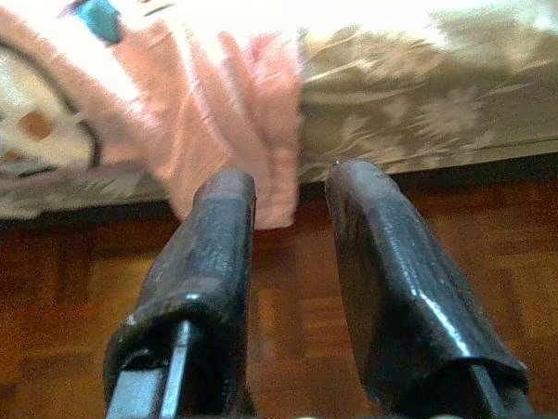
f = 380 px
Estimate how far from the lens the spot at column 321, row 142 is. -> approximately 18.9 inches
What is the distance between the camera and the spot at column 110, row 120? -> approximately 14.9 inches
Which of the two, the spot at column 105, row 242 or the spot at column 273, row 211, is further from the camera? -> the spot at column 105, row 242
